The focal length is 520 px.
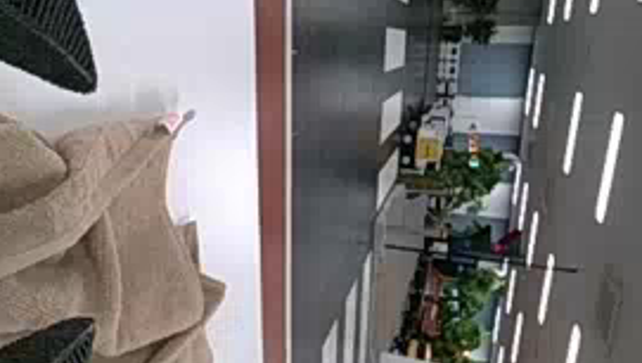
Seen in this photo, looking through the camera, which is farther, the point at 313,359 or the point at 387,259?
the point at 387,259

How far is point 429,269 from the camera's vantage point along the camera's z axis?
41.036ft

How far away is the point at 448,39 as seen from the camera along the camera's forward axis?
46.073 feet

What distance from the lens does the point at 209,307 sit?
468 mm

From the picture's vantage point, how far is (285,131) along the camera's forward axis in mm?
3261

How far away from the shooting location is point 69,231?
29.0 centimetres

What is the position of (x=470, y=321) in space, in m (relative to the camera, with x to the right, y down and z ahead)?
(3.357, 3.174, 11.668)

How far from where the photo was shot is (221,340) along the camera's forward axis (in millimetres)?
616

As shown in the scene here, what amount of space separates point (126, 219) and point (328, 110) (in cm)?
395.4

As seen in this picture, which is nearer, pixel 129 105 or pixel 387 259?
pixel 129 105

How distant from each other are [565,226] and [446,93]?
6515 millimetres

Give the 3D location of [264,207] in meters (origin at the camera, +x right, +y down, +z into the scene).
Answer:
(-0.337, 0.155, 2.995)

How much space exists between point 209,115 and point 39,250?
11.45 inches

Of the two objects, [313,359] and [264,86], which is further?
[313,359]

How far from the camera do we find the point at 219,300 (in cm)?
48.2

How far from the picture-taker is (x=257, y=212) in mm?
690

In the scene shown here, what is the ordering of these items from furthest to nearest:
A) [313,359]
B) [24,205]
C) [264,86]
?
[313,359] > [264,86] > [24,205]

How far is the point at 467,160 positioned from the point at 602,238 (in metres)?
3.791

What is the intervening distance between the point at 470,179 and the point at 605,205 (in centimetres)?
330.1

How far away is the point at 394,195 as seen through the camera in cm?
841.8

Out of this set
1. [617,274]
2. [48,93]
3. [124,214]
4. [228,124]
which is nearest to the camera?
[48,93]

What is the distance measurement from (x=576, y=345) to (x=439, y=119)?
15.798ft

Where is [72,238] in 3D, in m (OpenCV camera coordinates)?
(-0.148, 0.034, 0.295)
